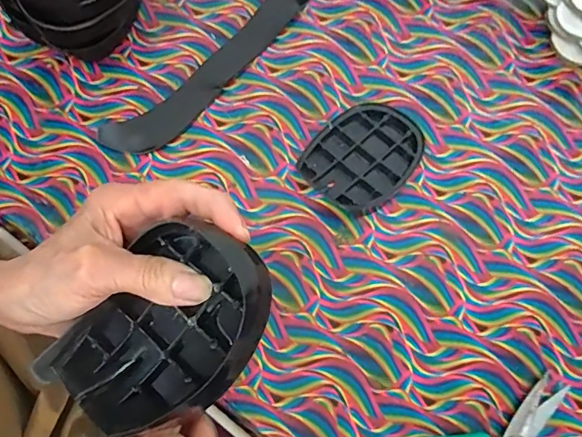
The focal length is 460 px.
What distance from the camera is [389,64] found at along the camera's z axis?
51.6cm

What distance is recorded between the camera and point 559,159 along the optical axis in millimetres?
507

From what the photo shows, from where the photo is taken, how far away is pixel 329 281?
0.418 m

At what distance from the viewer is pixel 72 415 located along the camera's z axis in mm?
409

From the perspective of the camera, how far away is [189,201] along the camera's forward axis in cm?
23.8

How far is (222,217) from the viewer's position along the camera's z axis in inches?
9.09

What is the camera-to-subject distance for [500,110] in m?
0.517

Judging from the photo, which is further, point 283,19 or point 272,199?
point 283,19

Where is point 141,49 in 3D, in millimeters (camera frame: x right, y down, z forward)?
(-154, -166, 475)

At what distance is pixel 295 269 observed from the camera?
0.417 m

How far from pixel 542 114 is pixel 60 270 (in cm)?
48.8

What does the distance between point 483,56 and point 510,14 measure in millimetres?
65

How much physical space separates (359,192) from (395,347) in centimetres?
14.3

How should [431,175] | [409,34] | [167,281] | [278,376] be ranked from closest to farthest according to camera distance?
[167,281], [278,376], [431,175], [409,34]

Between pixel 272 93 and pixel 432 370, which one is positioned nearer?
pixel 432 370

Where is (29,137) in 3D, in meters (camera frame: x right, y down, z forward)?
(-0.249, -0.076, 0.421)

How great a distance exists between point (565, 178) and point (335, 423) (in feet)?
1.066

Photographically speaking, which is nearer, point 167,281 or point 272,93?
point 167,281

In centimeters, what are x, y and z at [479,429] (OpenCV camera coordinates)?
(15.3, 17.6, 39.1)

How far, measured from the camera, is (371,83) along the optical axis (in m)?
0.504

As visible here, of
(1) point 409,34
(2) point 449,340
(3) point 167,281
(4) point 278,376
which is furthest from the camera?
(1) point 409,34

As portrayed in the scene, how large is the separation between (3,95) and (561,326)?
557mm

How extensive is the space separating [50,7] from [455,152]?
386mm
